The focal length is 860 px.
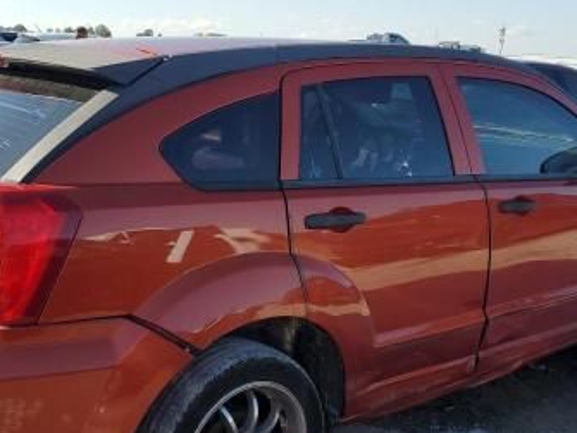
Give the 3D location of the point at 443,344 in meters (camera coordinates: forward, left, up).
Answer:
(3.48, -0.62, -0.52)

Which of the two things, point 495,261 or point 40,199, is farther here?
point 495,261

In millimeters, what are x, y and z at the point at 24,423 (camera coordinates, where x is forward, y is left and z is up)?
(2300, 722, -566)

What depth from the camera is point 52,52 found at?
2.95 metres

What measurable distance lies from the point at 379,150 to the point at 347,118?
0.19 metres

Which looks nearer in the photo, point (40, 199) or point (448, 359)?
point (40, 199)

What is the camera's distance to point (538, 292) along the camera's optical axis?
3896mm

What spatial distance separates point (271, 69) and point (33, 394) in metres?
1.36

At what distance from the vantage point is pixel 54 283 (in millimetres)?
2296

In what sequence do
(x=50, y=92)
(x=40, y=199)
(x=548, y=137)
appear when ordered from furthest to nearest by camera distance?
(x=548, y=137)
(x=50, y=92)
(x=40, y=199)

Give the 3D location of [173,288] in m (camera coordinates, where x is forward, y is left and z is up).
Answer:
(2.54, 0.35, -0.22)

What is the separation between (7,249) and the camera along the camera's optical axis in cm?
225

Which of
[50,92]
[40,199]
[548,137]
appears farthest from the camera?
[548,137]

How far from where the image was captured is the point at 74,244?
2326 millimetres

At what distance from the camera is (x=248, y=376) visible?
2726 mm

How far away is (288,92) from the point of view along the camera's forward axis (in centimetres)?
299

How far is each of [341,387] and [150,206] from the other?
3.67 feet

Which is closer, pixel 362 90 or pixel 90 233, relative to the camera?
pixel 90 233

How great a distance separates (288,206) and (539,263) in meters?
1.53

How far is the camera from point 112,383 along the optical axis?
2.40 metres

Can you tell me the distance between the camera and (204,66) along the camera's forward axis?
2.85 m

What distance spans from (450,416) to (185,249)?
2.03 meters

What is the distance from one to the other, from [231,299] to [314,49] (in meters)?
1.08
